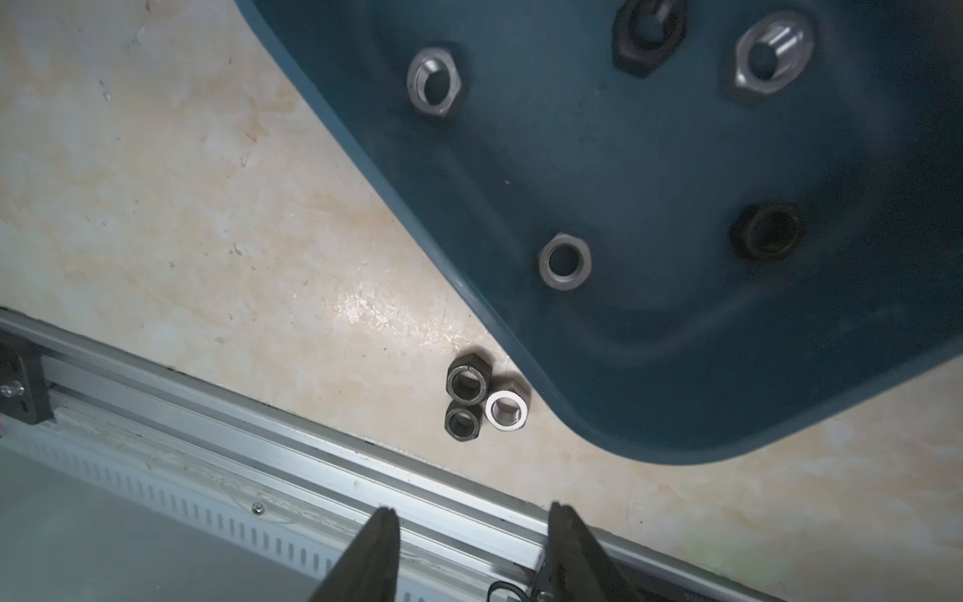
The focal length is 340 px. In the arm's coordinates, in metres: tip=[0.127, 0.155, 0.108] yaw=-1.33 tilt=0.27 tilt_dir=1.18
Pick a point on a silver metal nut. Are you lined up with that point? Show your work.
Silver metal nut: pixel (563, 277)
Going straight down, the gripper lands at: (517, 359)
Gap right in the image: about 0.022 m
Gap up in the image: about 0.047 m
Image right, in the arm's axes = (cos(yaw), sin(yaw)) = (cos(-1.33), sin(-1.33)) = (0.238, -0.971)
Image up, in the arm's axes = (-sin(yaw), cos(yaw)) = (0.971, 0.238)
Move = gap right * image right + gap up * image up = 0.022 * (0.238, -0.971) + 0.047 * (0.971, 0.238) = (0.051, -0.010) m
Goal = tip + move = (0.127, 0.155) + (0.051, -0.010) = (0.178, 0.145) m
Distance to move = sqrt(0.051^2 + (-0.010)^2) = 0.052 m
Lined up (within 0.02 m)? 0.052 >= 0.02, so no
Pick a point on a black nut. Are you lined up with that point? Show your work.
Black nut: pixel (643, 48)
Going straight down, the gripper lands at: (517, 359)
Gap right in the image: about 0.045 m
Gap up in the image: about 0.131 m
Image right, in the arm's axes = (cos(yaw), sin(yaw)) = (cos(-1.33), sin(-1.33)) = (0.238, -0.971)
Image up, in the arm's axes = (-sin(yaw), cos(yaw)) = (0.971, 0.238)
Move = gap right * image right + gap up * image up = 0.045 * (0.238, -0.971) + 0.131 * (0.971, 0.238) = (0.138, -0.013) m
Goal = tip + move = (0.127, 0.155) + (0.138, -0.013) = (0.265, 0.142) m
Distance to move = sqrt(0.138^2 + (-0.013)^2) = 0.139 m
Lined up (within 0.02 m)? 0.139 >= 0.02, so no
